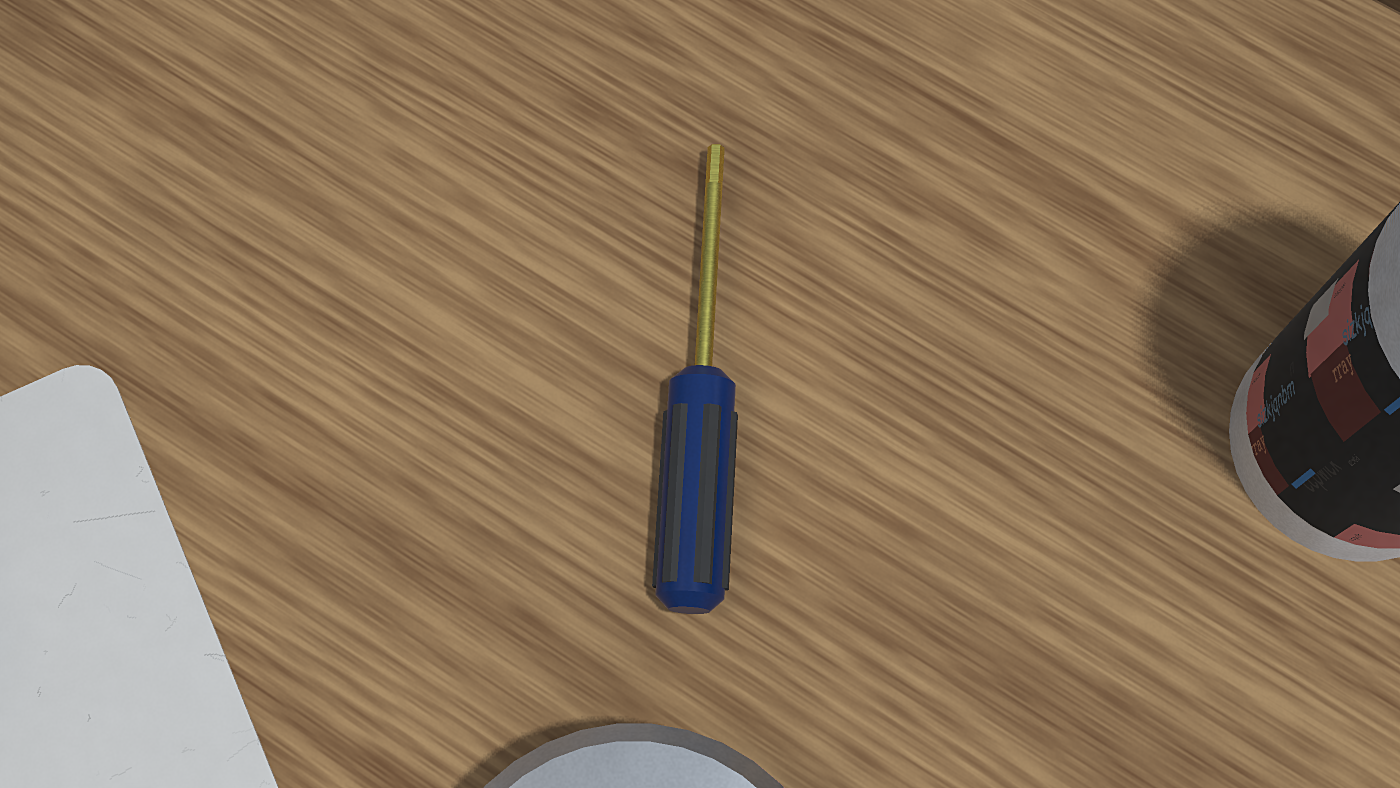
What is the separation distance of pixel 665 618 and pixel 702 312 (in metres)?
0.071

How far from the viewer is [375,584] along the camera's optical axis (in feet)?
1.355

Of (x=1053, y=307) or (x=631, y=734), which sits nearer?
(x=631, y=734)

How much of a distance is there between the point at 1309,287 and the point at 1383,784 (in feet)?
0.378

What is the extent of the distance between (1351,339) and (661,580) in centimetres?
15.2

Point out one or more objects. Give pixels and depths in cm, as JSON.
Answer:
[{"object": "screwdriver", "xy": [698, 449], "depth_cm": 40.4}]

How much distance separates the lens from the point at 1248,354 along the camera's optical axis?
42.5cm

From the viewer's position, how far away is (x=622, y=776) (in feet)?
1.199

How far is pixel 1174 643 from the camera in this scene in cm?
40.6

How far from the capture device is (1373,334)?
1.071 feet

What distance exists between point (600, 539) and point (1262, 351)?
16.1 cm

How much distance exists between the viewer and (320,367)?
42.8cm

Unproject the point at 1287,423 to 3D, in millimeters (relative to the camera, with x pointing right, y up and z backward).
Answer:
(122, -6, -378)

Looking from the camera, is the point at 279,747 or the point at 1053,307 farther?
the point at 1053,307

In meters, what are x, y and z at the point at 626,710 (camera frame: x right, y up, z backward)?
(-0.016, -0.070, -0.404)

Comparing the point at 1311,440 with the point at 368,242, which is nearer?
the point at 1311,440

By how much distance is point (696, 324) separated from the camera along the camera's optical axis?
1.409 ft

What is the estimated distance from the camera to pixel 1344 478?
36.7cm
